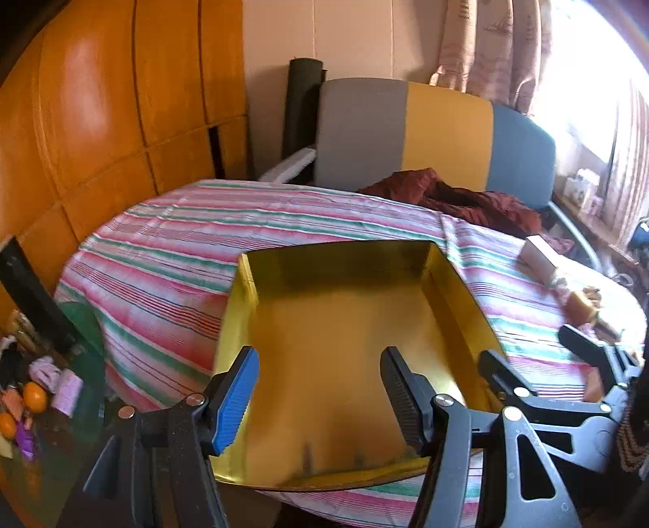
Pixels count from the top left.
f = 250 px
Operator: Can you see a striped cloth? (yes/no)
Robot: yes
